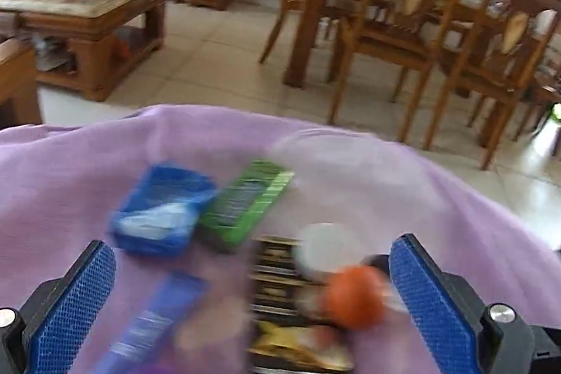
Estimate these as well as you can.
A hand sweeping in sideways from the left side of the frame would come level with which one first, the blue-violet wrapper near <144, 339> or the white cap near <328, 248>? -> The blue-violet wrapper
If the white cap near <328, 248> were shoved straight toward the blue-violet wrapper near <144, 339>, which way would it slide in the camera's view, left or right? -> Left
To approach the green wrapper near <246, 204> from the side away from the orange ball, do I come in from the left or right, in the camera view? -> Left
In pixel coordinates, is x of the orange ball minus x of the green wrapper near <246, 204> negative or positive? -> Positive
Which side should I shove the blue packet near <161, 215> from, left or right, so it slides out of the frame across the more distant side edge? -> Left
